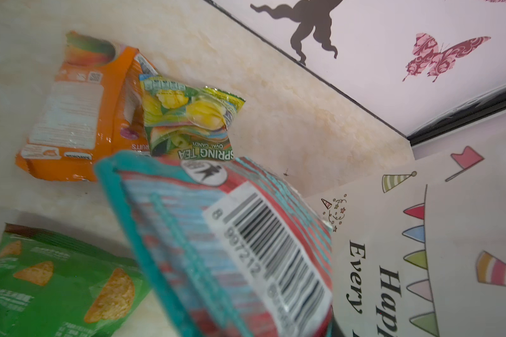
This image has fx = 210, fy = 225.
In a mirrored, selfie-style preview of this shot, which way from the green packet at (42,294) is the green-yellow packet at (190,117): right or left?
Left.

If we want the orange packet at (81,110) and the green-yellow packet at (190,117) less likely to touch, which way should the green-yellow packet at (190,117) be nudged sideways in the picture, right or left?
Right.

Moving the green packet at (42,294) away from the photo's centre by pulling: which side is the puller on, left or right?
Left.

Is the orange packet at (81,110)'s pixel x-coordinate greater than half the image width?
No.

